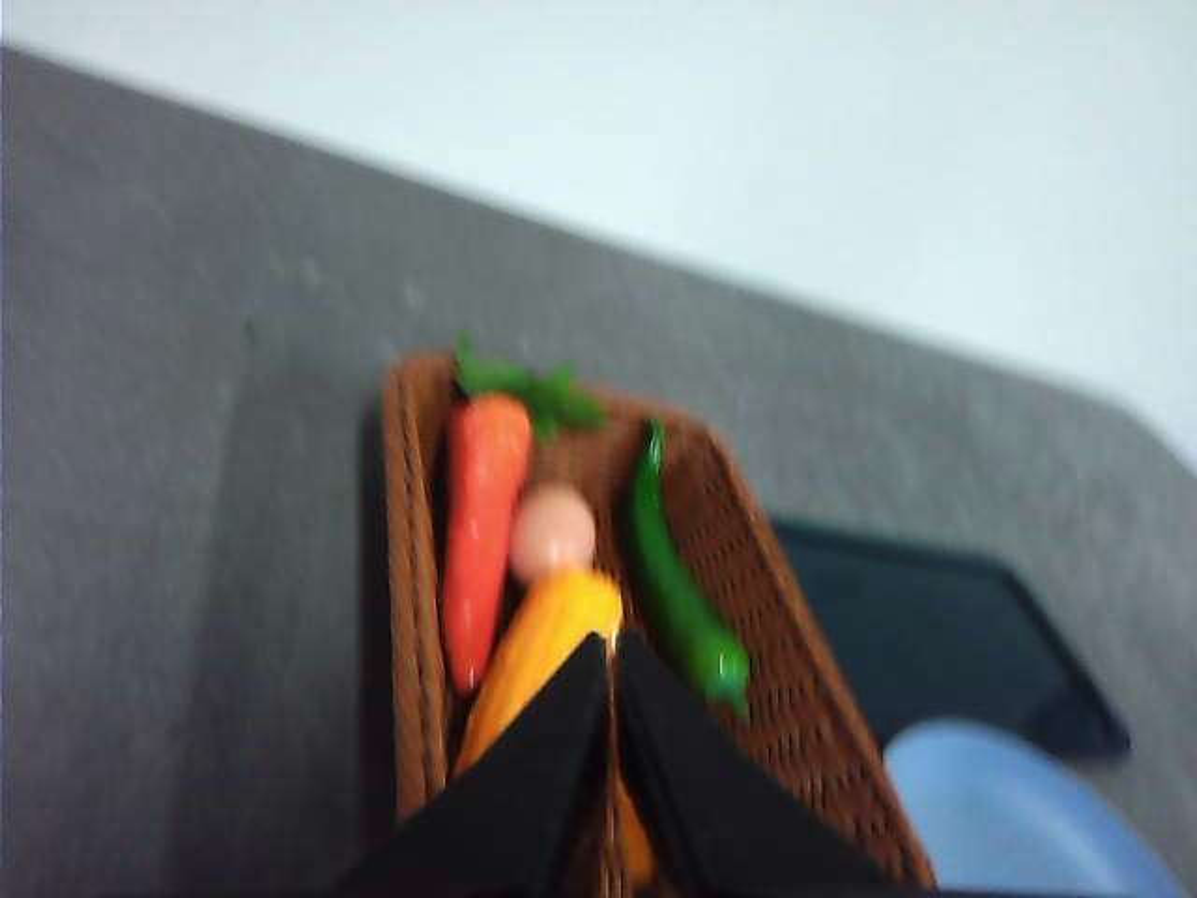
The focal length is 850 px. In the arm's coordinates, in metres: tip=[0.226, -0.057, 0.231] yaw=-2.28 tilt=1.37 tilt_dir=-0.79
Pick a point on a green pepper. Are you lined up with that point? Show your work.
Green pepper: at (679, 597)
Spot straight below the gripper: below the picture
Gap right in the picture: about 0.105 m
Gap up in the picture: about 0.223 m
Picture right, in the arm's axes = (cos(yaw), sin(yaw)) = (cos(-2.28), sin(-2.28)) = (-0.651, -0.759)
Picture up, in the arm's axes = (-sin(yaw), cos(yaw)) = (0.759, -0.651)
Move = gap right * picture right + gap up * picture up = 0.105 * (-0.651, -0.759) + 0.223 * (0.759, -0.651) = (0.101, -0.225) m
Target = tip + move = (0.226, -0.057) + (0.101, -0.225) = (0.327, -0.282) m
Length of the move = sqrt(0.101^2 + (-0.225)^2) = 0.247 m
Lined up (within 0.02 m)? 0.247 >= 0.02, so no
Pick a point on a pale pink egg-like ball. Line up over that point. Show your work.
Pale pink egg-like ball: at (552, 532)
Spot straight below the gripper: below the picture
Gap right in the picture: about 0.033 m
Gap up in the picture: about 0.222 m
Picture right, in the arm's axes = (cos(yaw), sin(yaw)) = (cos(-2.28), sin(-2.28)) = (-0.651, -0.759)
Picture up, in the arm's axes = (-sin(yaw), cos(yaw)) = (0.759, -0.651)
Move = gap right * picture right + gap up * picture up = 0.033 * (-0.651, -0.759) + 0.222 * (0.759, -0.651) = (0.147, -0.170) m
Target = tip + move = (0.226, -0.057) + (0.147, -0.170) = (0.373, -0.227) m
Length of the move = sqrt(0.147^2 + (-0.170)^2) = 0.225 m
Already lined up (within 0.02 m)? 0.225 >= 0.02, so no
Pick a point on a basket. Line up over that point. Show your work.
Basket: at (416, 618)
Spot straight below the gripper: below the picture
Gap right in the picture: about -0.017 m
Gap up in the picture: about 0.138 m
Picture right, in the arm's axes = (cos(yaw), sin(yaw)) = (cos(-2.28), sin(-2.28)) = (-0.651, -0.759)
Picture up, in the arm's axes = (-sin(yaw), cos(yaw)) = (0.759, -0.651)
Move = gap right * picture right + gap up * picture up = -0.017 * (-0.651, -0.759) + 0.138 * (0.759, -0.651) = (0.116, -0.077) m
Target = tip + move = (0.226, -0.057) + (0.116, -0.077) = (0.342, -0.134) m
Length of the move = sqrt(0.116^2 + (-0.077)^2) = 0.139 m
Already lined up (within 0.02 m)? 0.139 >= 0.02, so no
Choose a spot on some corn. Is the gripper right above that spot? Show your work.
Corn: at (539, 644)
Spot straight below the gripper: below the picture
Gap right in the picture: about 0.033 m
Gap up in the picture: about 0.151 m
Picture right, in the arm's axes = (cos(yaw), sin(yaw)) = (cos(-2.28), sin(-2.28)) = (-0.651, -0.759)
Picture up, in the arm's axes = (-sin(yaw), cos(yaw)) = (0.759, -0.651)
Move = gap right * picture right + gap up * picture up = 0.033 * (-0.651, -0.759) + 0.151 * (0.759, -0.651) = (0.093, -0.123) m
Target = tip + move = (0.226, -0.057) + (0.093, -0.123) = (0.319, -0.180) m
Length of the move = sqrt(0.093^2 + (-0.123)^2) = 0.154 m
Lined up (within 0.02 m)? 0.154 >= 0.02, so no
